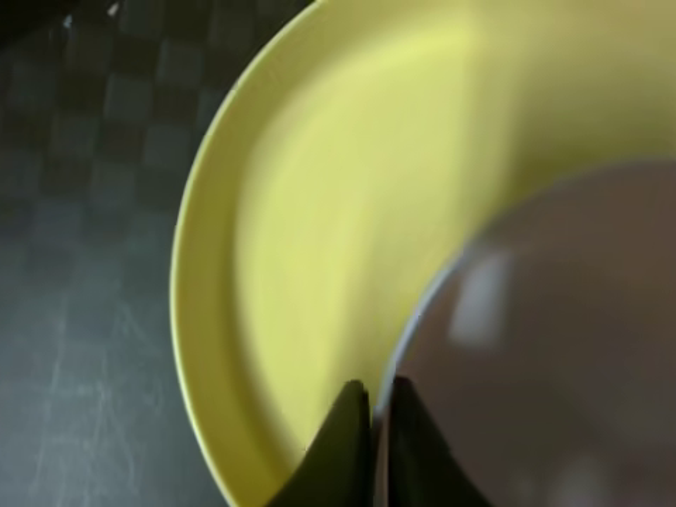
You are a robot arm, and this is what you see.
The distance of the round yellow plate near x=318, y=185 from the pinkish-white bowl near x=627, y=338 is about 9 centimetres.
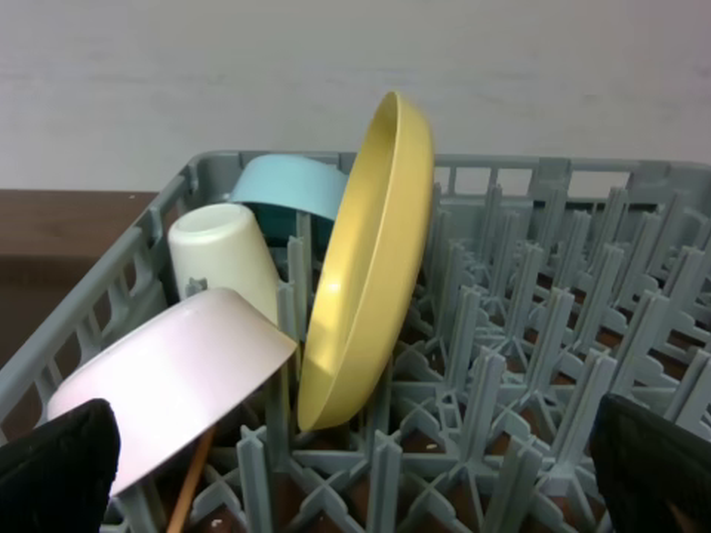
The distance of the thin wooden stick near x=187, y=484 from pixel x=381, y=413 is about 10 centimetres.
